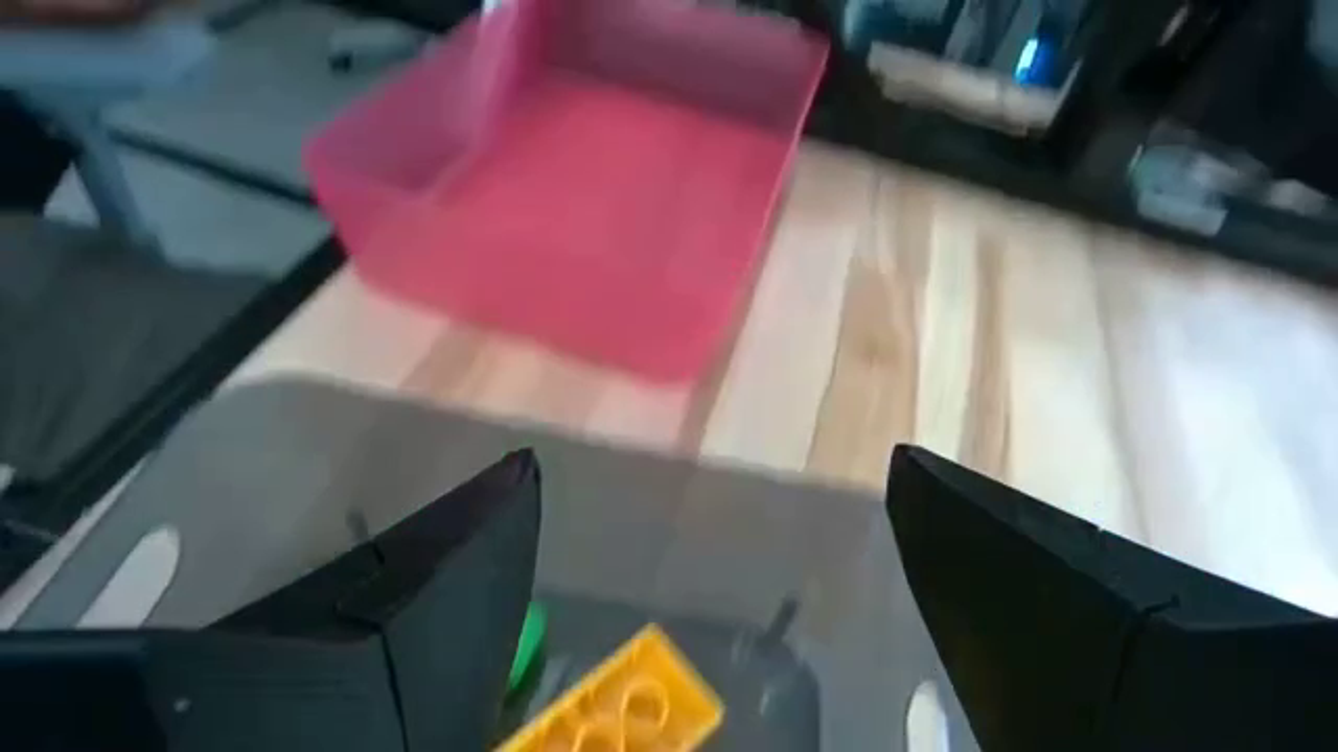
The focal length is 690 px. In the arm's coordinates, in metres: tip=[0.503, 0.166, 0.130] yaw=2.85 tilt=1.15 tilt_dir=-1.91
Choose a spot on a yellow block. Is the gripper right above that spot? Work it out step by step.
Yellow block: at (617, 700)
Spot straight below the gripper: (668, 726)
Gap right in the image ~ -0.015 m
Gap up in the image ~ 0.007 m
Image right, in the arm's axes = (cos(yaw), sin(yaw)) = (cos(2.85), sin(2.85)) = (-0.958, 0.287)
Image up, in the arm's axes = (-sin(yaw), cos(yaw)) = (-0.287, -0.958)
Move = gap right * image right + gap up * image up = -0.015 * (-0.958, 0.287) + 0.007 * (-0.287, -0.958) = (0.012, -0.011) m
New position = tip + move = (0.503, 0.166) + (0.012, -0.011) = (0.515, 0.155) m
Distance to move = sqrt(0.012**2 + (-0.011)**2) = 0.016 m
Lined up (within 0.02 m)? 0.016 < 0.02, so yes
